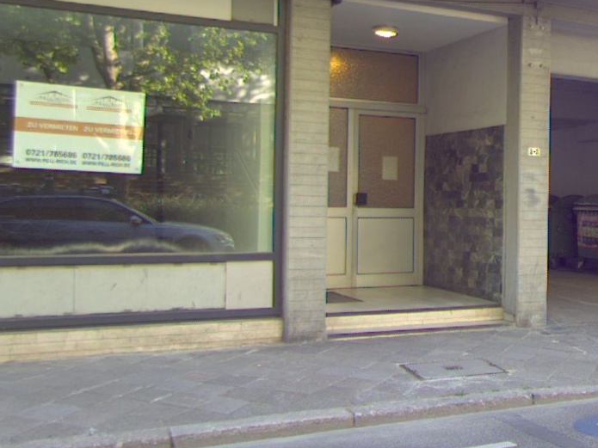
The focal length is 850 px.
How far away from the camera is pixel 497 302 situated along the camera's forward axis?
31.0 ft

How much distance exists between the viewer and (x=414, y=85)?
37.6ft

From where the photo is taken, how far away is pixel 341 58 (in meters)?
11.1

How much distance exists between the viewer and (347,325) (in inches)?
351

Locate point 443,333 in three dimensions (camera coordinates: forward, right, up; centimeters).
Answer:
(858, 146, -107)

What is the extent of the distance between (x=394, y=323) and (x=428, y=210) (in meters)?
2.68

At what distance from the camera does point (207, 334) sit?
27.4 ft

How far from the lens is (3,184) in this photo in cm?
2122

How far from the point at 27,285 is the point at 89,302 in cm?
50

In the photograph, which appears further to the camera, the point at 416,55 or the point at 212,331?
the point at 416,55

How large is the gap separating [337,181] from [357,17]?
220cm

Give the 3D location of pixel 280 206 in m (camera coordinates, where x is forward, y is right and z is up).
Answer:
(8.50, -0.16, 0.16)

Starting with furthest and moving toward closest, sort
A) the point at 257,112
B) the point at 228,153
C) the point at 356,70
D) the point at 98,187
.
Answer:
the point at 98,187 → the point at 356,70 → the point at 228,153 → the point at 257,112

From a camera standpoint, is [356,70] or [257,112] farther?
[356,70]

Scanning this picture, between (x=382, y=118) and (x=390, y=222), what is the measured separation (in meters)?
1.34

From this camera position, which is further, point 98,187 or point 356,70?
point 98,187

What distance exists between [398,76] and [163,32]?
365 cm

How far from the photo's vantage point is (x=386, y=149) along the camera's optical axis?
11.4 metres

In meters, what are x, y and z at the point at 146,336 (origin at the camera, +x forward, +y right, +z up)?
(8.21, -1.29, -0.96)

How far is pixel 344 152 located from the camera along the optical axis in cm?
1120

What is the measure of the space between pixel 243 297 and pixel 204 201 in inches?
151

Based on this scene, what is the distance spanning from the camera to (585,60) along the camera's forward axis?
994 centimetres

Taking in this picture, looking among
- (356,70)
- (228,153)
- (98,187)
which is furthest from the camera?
(98,187)
